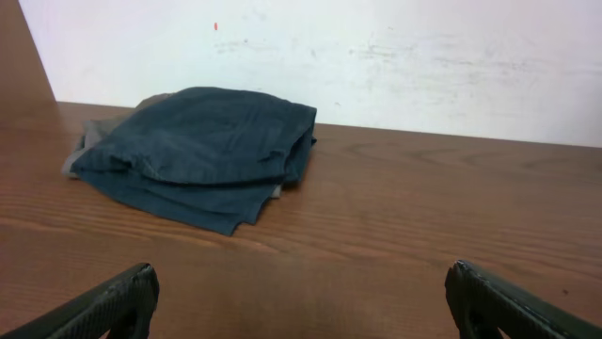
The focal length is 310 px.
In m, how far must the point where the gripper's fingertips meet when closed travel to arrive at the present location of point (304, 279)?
0.205

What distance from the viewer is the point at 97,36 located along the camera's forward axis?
1.737ft

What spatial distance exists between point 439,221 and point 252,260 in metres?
0.230

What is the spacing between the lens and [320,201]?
390 millimetres

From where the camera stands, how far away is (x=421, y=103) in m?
0.562

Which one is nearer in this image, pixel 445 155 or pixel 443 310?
pixel 443 310

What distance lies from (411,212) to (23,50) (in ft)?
2.295

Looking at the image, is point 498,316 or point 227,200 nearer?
point 498,316

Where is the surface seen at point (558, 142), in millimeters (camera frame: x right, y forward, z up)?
(496, 588, 53)

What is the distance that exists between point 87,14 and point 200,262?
0.490 meters

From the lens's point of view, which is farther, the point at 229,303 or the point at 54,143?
the point at 54,143

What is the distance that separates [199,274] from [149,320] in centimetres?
20.7

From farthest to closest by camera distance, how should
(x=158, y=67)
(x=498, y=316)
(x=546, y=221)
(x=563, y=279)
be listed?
(x=158, y=67) > (x=546, y=221) > (x=563, y=279) > (x=498, y=316)

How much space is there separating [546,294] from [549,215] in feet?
0.508

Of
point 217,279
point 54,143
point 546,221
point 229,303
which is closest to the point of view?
point 229,303

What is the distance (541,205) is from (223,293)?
1.405 feet

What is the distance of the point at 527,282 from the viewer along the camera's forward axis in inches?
11.94

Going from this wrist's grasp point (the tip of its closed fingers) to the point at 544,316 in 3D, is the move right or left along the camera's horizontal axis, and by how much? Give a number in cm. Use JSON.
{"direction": "right", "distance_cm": 5.1}

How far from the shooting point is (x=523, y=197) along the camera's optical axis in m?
0.430

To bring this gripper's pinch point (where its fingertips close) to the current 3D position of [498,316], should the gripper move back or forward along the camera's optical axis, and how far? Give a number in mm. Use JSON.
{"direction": "back", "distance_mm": 25}

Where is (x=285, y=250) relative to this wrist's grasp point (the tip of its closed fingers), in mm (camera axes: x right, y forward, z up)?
(-18, 221, -50)

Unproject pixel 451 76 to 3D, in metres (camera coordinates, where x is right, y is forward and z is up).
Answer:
(0.260, 0.533, 0.164)

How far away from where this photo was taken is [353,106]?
574mm

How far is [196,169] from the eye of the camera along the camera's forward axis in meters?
0.355

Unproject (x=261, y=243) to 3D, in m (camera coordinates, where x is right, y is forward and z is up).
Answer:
(-0.045, 0.323, -0.078)

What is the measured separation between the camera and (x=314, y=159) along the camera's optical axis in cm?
48.1

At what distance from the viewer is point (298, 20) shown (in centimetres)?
49.9
